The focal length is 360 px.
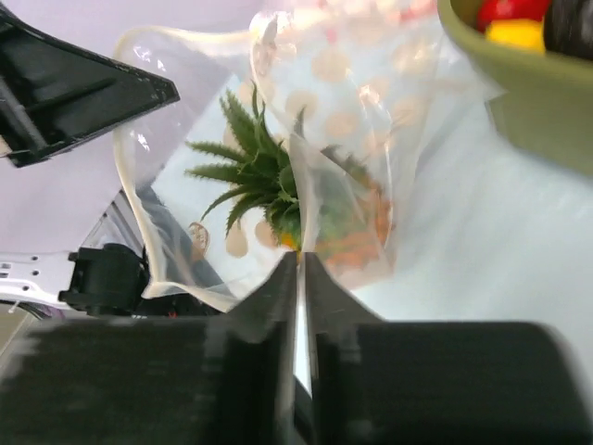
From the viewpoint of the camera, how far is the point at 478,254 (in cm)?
35.7

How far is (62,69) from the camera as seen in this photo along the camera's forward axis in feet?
0.65

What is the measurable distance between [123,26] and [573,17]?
0.61 metres

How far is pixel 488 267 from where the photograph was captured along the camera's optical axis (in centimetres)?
34.8

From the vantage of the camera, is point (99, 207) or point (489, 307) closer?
point (489, 307)

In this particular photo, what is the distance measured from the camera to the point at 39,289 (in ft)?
1.31

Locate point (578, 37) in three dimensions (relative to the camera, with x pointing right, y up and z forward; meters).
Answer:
(0.206, 0.135, 0.262)

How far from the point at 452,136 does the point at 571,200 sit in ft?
0.46

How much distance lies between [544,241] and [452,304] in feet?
0.33

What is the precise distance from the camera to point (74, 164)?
0.65 meters

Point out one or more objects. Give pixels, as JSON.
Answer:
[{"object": "pineapple", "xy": [269, 177]}, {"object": "bag", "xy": [353, 93]}]

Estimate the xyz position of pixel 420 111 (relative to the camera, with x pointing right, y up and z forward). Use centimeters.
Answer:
(15.1, 13.6, 44.5)

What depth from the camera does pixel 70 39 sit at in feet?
1.81

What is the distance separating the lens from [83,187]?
2.221 ft

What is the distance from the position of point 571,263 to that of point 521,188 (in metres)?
0.09

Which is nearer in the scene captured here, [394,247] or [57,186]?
[394,247]

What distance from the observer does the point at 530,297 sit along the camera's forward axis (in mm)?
321
